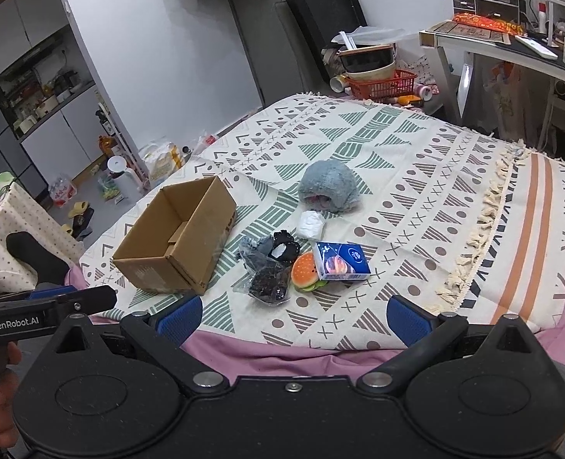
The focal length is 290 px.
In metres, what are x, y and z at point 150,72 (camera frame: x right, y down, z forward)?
(-0.741, -0.860, 1.300)

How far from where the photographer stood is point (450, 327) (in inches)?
2.96

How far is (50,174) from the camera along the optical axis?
1.974 m

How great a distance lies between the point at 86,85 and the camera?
1.917 meters

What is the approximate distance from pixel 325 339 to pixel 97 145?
107.65 inches

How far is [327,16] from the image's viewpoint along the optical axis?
0.793m

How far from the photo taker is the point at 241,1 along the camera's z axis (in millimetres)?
1320

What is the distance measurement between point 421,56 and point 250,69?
1.188m

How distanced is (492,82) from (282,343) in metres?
0.964

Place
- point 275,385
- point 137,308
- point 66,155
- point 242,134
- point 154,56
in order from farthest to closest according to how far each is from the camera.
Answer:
point 66,155, point 154,56, point 242,134, point 137,308, point 275,385

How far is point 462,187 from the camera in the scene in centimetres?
44.3

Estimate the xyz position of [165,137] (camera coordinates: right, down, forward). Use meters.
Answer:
(-0.639, -0.495, 1.422)

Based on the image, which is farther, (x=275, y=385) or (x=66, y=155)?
(x=66, y=155)

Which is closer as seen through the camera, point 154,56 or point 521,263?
point 521,263

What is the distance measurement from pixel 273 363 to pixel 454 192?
40.6cm

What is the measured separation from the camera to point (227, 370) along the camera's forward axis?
34.0 centimetres

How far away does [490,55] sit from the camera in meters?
0.403

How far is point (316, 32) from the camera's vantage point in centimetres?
77.4

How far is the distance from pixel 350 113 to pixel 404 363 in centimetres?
75.0

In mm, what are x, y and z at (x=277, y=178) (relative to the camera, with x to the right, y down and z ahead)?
(-11, -108, 610)

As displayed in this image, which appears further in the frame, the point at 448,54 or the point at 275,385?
the point at 448,54

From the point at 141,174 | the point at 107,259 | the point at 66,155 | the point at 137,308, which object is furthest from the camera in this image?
the point at 66,155

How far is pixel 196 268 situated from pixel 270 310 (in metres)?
0.128
